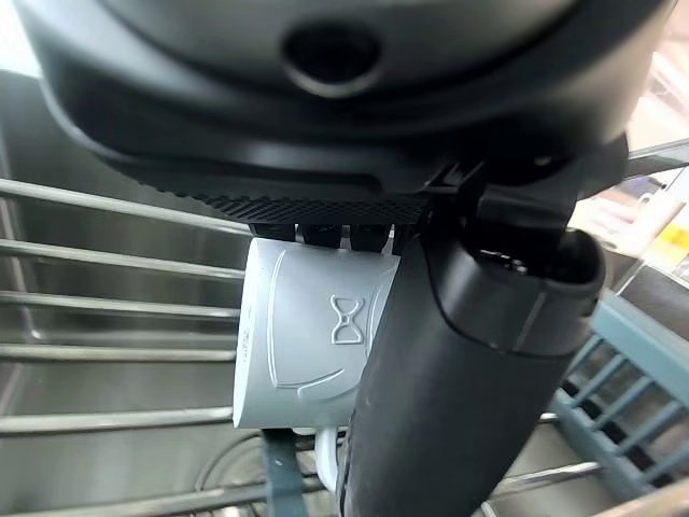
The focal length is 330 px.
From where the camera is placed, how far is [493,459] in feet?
0.229

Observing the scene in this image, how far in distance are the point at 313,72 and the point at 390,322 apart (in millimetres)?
50

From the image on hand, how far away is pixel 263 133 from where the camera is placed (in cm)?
5.1

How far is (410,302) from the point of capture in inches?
2.63

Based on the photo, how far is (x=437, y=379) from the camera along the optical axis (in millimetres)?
64

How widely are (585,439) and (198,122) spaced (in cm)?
28.1

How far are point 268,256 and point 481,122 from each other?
0.077 meters

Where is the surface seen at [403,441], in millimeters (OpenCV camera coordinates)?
(10, 38, 73)

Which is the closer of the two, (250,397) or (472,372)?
(472,372)

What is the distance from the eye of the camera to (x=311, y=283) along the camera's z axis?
0.106 metres

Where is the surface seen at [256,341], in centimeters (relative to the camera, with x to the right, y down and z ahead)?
(-3.1, 2.1, 9.7)

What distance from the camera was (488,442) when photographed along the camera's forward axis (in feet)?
0.222

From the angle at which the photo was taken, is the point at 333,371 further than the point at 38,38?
Yes

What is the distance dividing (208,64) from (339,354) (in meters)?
0.079

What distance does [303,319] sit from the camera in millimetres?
101

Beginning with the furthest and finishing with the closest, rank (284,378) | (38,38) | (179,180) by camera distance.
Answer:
(284,378) > (179,180) > (38,38)

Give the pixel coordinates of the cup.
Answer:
(313,335)

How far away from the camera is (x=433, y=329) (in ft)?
0.200
